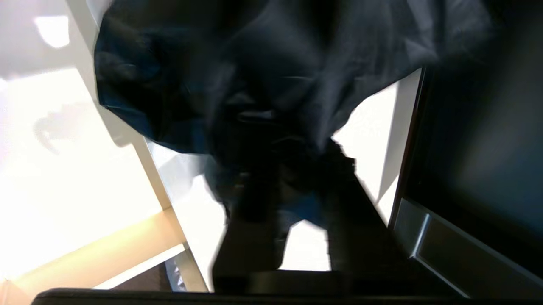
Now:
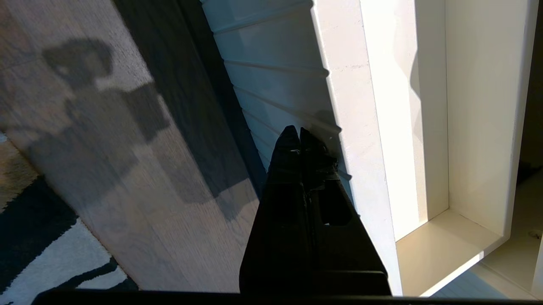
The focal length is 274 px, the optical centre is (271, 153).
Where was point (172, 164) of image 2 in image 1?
out of view
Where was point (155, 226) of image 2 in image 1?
out of view
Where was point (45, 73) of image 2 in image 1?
out of view
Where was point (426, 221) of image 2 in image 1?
[162, 212]
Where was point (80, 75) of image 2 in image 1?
out of view
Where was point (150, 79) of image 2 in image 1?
out of view
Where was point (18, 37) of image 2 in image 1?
out of view
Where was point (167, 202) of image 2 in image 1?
out of view
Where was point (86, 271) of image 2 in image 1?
out of view
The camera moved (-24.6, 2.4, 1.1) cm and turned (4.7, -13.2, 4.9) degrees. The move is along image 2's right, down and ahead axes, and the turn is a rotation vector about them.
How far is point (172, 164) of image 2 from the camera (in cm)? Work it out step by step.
In image 1: out of view, so can't triangulate
Estimated depth ≈ 49.7 cm
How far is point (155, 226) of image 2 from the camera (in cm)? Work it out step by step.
In image 1: out of view, so can't triangulate
Estimated depth ≈ 51.9 cm
